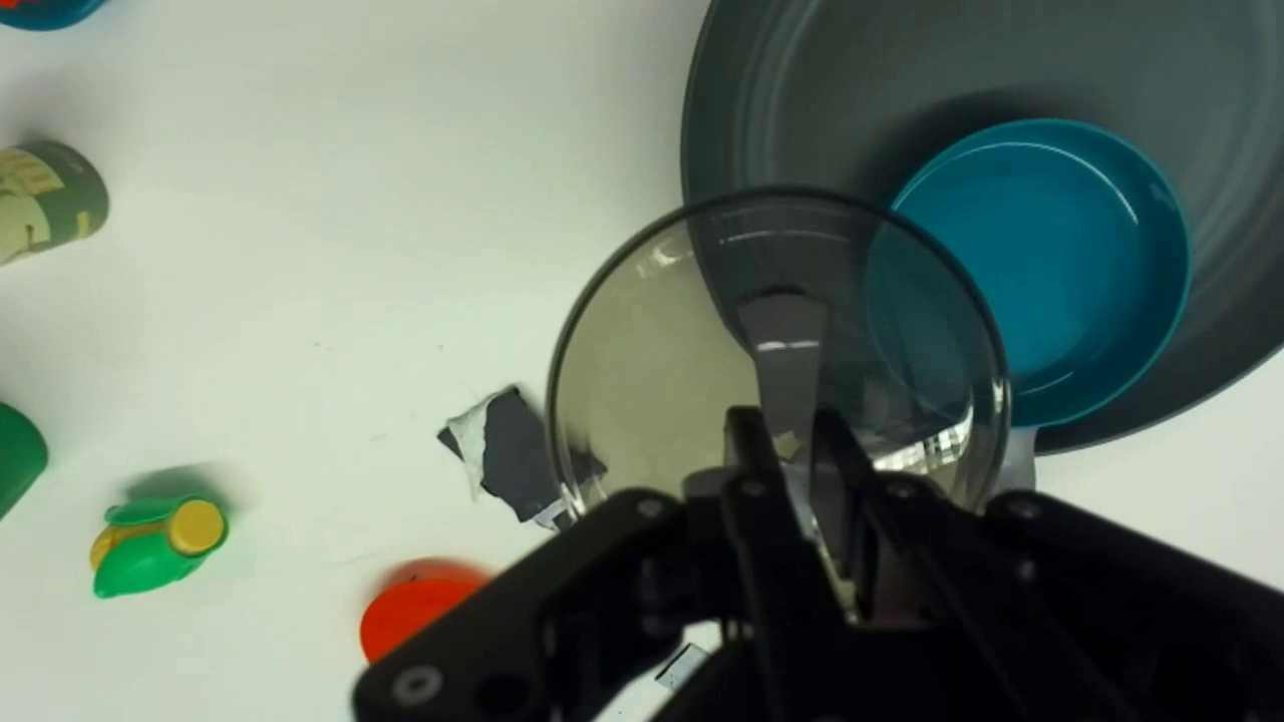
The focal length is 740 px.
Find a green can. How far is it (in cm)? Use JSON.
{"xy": [51, 182], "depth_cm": 30.3}
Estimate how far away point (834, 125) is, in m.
0.287
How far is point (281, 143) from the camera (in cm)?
31.3
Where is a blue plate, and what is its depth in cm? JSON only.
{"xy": [1045, 202], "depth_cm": 28.7}
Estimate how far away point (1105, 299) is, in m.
0.296
